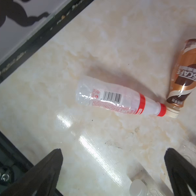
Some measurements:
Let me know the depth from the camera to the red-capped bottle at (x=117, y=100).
approx. 21.9 cm
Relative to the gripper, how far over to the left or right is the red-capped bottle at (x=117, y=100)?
1.2 cm to the right
